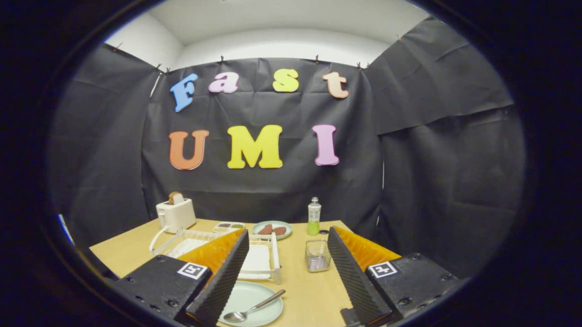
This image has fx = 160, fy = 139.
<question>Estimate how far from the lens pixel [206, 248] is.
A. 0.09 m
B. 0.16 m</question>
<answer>A. 0.09 m</answer>
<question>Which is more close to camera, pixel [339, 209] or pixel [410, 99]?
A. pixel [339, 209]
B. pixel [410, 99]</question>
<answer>B. pixel [410, 99]</answer>
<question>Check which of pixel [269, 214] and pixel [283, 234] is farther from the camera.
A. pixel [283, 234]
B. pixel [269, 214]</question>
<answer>B. pixel [269, 214]</answer>
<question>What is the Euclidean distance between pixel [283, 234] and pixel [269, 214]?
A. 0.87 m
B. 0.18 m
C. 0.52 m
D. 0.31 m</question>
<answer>D. 0.31 m</answer>
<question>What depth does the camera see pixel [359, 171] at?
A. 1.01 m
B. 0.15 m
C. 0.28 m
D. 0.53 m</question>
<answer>A. 1.01 m</answer>
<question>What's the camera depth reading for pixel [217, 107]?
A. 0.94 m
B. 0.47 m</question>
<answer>A. 0.94 m</answer>
